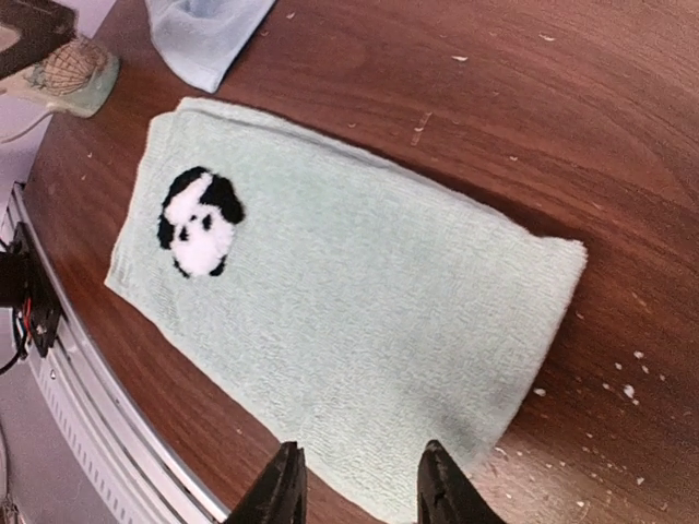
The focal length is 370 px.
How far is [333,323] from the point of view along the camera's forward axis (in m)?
0.155

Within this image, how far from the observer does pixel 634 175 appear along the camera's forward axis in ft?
0.411

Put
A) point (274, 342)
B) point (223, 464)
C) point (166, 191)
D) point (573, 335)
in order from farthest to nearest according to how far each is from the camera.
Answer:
point (166, 191), point (223, 464), point (274, 342), point (573, 335)

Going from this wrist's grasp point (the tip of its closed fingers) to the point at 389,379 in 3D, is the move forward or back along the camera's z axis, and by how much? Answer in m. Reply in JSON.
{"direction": "forward", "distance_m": 0.049}

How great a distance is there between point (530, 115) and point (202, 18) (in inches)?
9.42

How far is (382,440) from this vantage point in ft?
0.452

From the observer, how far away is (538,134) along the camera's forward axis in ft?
0.471

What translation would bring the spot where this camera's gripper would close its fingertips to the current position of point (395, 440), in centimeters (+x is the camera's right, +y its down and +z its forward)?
(1.5, 1.8, 4.4)

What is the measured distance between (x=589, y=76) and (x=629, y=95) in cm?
2.1

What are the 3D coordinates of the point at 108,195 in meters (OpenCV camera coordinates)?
(-0.207, -0.054, 0.261)

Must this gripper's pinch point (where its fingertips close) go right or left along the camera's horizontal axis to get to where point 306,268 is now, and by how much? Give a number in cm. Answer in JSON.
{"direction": "left", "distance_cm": 2.3}

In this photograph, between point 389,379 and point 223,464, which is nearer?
point 389,379

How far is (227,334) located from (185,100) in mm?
160

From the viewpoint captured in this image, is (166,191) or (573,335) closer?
(573,335)

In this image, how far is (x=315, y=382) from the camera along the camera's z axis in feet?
0.507

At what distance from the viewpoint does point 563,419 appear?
127 mm

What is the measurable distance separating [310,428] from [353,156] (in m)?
0.123

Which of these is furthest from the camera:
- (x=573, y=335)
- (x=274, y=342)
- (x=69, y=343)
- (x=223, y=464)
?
(x=69, y=343)

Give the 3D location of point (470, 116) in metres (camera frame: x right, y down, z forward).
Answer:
(0.053, -0.066, 0.156)

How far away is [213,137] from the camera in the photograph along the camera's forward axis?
196mm

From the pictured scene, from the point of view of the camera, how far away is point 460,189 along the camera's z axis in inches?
6.10

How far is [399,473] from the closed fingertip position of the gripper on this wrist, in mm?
54

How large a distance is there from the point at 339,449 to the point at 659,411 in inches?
5.52

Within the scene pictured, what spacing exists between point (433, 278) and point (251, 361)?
9.4cm

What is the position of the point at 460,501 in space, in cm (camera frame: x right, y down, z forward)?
(2.1, 4.8, 6.1)

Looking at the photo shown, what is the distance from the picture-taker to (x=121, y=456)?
223 millimetres
